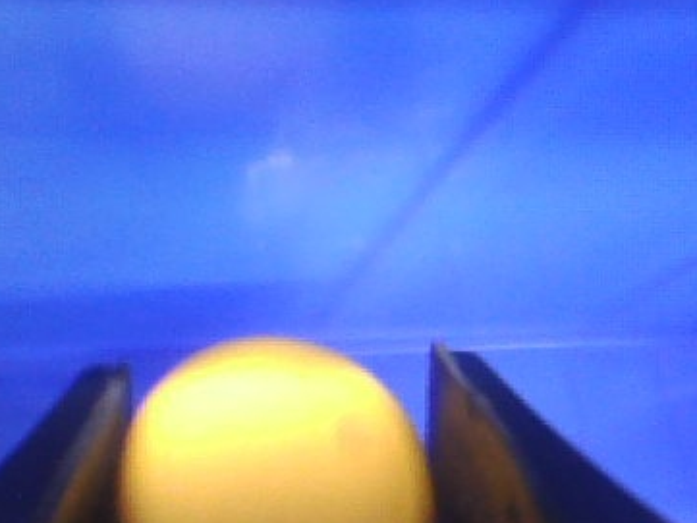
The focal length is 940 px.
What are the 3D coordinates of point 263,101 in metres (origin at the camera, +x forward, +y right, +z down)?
(0.105, -0.009, -0.018)

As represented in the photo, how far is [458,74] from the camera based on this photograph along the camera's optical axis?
105 mm

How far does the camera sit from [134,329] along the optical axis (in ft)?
0.558

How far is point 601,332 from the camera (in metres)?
0.214

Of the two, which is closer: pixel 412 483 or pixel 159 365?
pixel 412 483

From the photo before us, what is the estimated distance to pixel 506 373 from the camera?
211 mm

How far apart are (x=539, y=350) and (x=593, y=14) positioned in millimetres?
126

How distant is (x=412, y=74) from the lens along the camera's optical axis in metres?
0.104

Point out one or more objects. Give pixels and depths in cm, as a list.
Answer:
- yellow button (273, 493): 10.7 cm

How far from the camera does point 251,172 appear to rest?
120 mm

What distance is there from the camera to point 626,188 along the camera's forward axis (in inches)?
5.62

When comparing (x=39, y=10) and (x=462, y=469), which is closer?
(x=39, y=10)

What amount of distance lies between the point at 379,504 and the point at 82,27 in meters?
0.061

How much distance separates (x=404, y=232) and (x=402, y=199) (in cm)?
1.2

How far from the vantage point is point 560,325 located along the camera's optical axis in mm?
204

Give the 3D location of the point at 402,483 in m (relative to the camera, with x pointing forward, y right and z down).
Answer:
(0.112, 0.006, 0.025)

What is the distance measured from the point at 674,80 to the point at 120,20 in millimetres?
66

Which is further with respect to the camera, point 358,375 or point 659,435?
point 659,435
